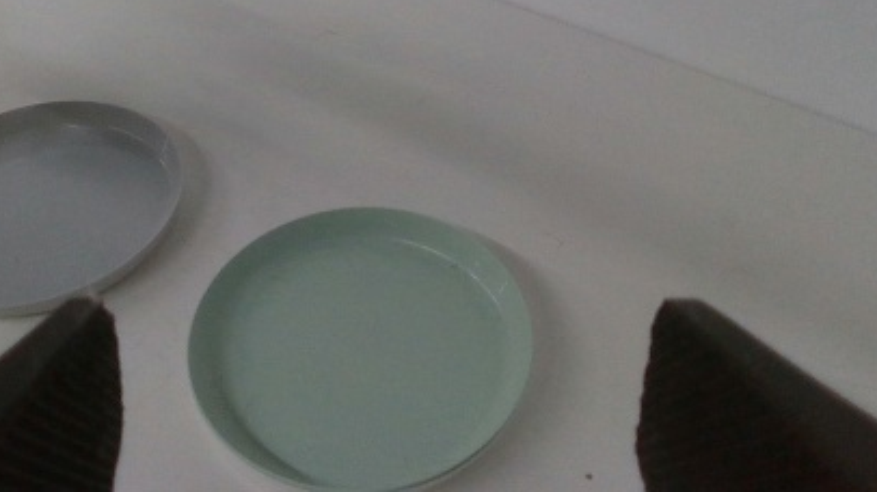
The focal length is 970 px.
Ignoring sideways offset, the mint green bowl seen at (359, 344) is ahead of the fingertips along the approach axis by 36.1 cm.
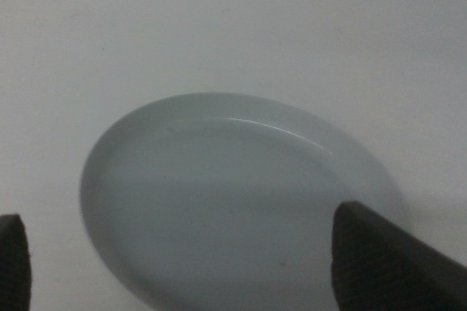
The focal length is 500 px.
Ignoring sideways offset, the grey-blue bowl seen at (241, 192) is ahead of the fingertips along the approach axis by 16.2 cm.
